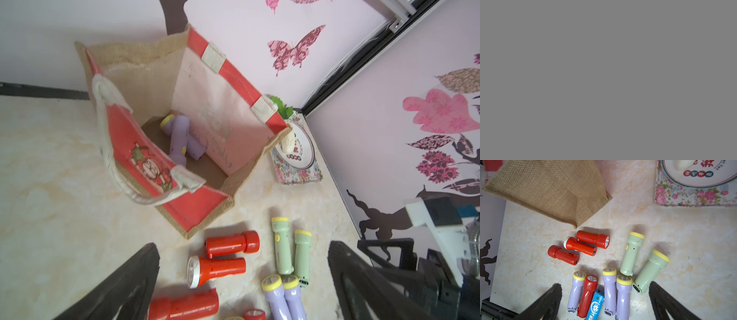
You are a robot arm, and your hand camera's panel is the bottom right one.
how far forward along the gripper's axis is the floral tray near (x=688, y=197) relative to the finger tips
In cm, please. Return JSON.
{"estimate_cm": 22.6}

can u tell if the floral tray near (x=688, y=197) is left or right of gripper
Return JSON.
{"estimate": "right"}

